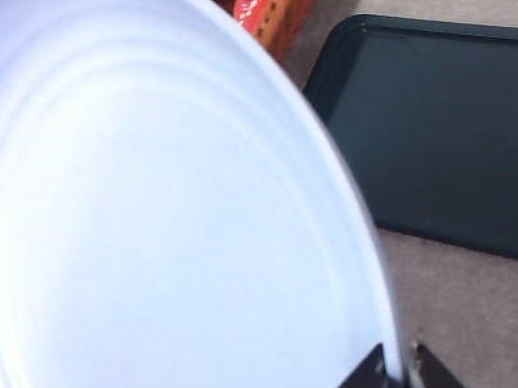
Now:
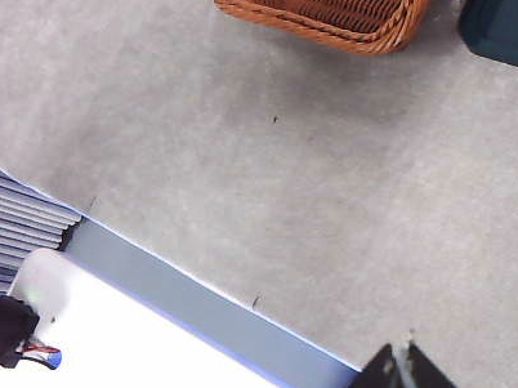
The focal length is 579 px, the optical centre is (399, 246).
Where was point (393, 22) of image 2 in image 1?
hidden
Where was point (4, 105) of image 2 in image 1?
out of view
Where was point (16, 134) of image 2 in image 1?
out of view
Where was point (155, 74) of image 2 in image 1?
out of view
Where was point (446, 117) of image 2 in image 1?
hidden
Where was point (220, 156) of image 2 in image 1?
hidden
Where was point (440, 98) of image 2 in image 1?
hidden
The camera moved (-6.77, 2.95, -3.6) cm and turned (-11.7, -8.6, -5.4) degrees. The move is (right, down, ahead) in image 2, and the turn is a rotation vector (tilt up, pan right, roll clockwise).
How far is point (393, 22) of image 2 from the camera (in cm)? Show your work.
Match in image 1: hidden, so can't triangulate
Depth by eye: about 39.7 cm
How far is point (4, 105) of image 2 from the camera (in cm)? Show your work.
Match in image 1: out of view, so can't triangulate
Depth by eye: about 66.3 cm
